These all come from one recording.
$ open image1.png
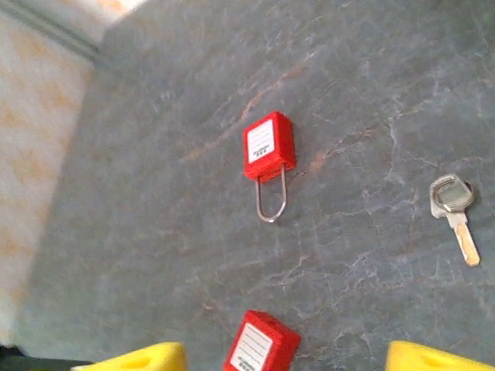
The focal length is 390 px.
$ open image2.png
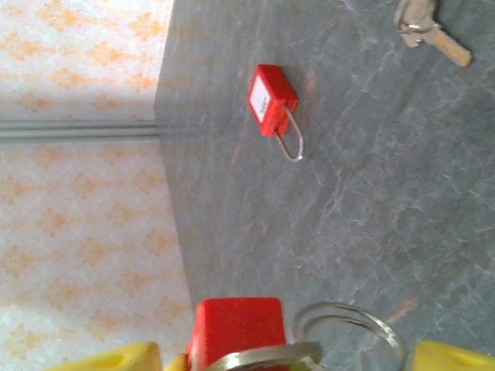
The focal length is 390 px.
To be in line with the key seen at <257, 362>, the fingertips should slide 6 millimetres left.
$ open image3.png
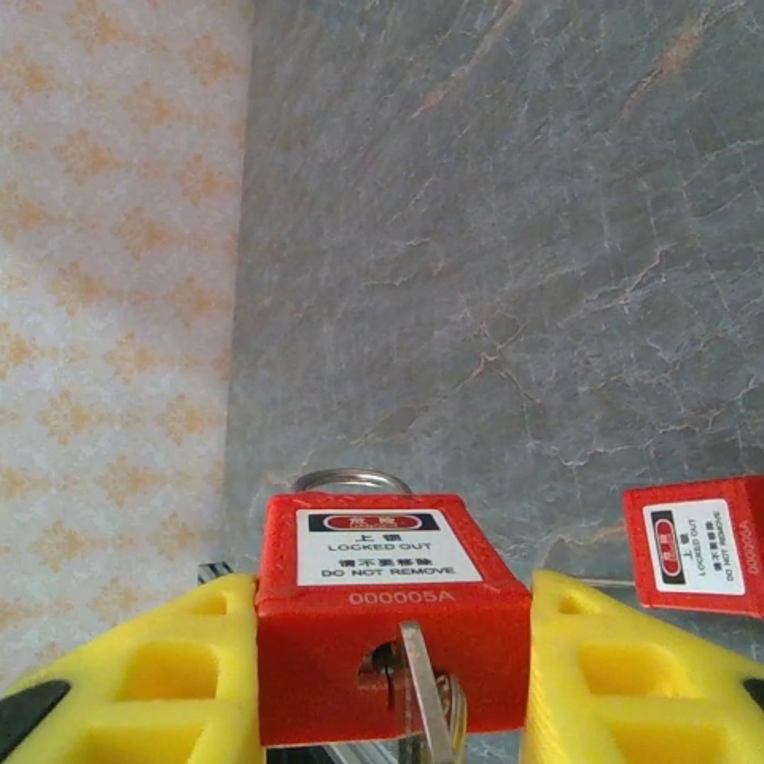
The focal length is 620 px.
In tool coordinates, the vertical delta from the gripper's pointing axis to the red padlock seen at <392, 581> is 10 millimetres up.
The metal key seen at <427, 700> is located 23 millimetres from the end effector's fingertips.
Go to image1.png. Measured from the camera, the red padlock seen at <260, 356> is 251 millimetres away.
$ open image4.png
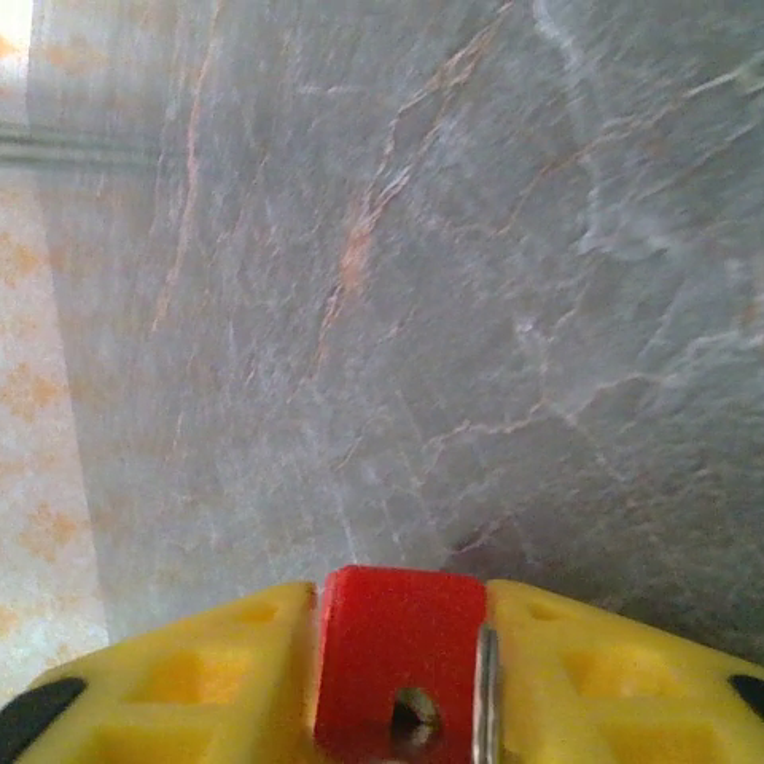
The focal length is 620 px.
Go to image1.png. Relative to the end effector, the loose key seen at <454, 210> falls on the right.
